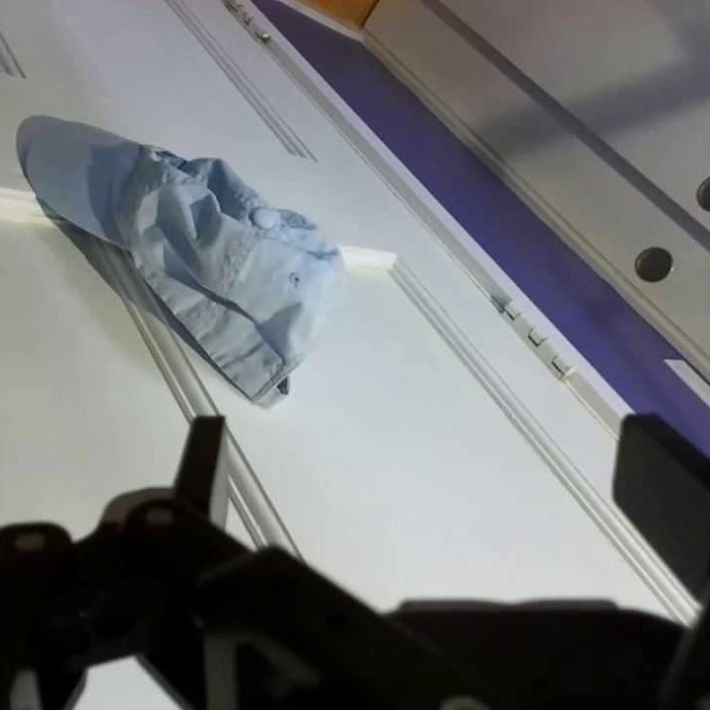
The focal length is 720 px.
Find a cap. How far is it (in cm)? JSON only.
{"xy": [230, 266], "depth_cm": 44.2}
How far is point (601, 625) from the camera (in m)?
0.093
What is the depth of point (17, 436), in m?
0.379
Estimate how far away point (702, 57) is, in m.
1.156
